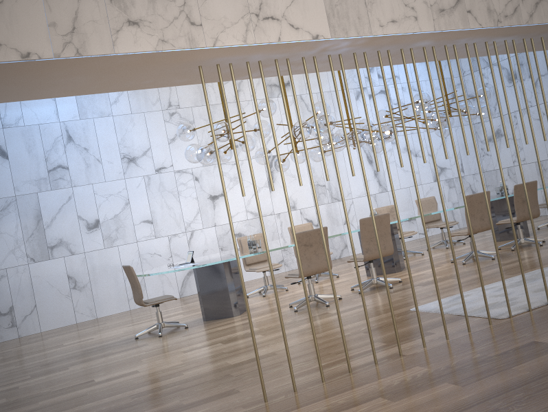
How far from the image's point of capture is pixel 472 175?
1544cm

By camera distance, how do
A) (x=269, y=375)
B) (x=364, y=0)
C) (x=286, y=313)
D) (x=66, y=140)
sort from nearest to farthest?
(x=364, y=0) < (x=269, y=375) < (x=286, y=313) < (x=66, y=140)

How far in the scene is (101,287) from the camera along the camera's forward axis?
450 inches

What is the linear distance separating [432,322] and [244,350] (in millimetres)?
1867

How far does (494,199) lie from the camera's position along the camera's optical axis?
31.6 feet

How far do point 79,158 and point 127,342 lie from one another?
4.72 meters

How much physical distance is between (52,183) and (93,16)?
8009 millimetres

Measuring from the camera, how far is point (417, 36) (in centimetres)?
502

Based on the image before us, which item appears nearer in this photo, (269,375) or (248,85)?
(269,375)

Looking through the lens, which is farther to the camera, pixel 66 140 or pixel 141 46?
pixel 66 140

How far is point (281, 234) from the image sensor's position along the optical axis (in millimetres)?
13071

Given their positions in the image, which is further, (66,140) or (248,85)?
(248,85)

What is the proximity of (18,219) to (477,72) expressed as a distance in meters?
11.2

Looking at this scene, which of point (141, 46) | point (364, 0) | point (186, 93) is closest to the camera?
point (141, 46)

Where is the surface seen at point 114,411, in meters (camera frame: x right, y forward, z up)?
(-1.28, 4.86, -1.64)

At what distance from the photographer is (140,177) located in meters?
11.9

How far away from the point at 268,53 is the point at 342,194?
48.2 inches

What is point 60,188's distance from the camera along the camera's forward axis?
11.3 m

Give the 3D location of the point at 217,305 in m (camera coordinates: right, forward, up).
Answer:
(-0.79, 8.45, -1.38)

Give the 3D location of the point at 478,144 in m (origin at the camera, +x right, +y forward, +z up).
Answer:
(5.22, 15.58, 1.56)

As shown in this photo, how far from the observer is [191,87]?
12.5 meters

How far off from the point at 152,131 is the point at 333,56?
24.8ft

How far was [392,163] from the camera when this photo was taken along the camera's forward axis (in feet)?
47.4
